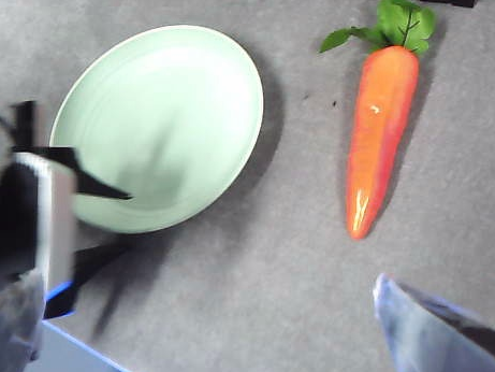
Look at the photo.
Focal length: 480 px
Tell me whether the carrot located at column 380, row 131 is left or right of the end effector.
Right, that's it.
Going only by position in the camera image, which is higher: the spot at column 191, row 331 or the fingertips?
In the camera image, the fingertips appear higher than the spot at column 191, row 331.
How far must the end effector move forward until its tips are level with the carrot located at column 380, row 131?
21.2 centimetres along the approach axis.
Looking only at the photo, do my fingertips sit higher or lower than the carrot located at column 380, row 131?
The fingertips are lower in the photo.
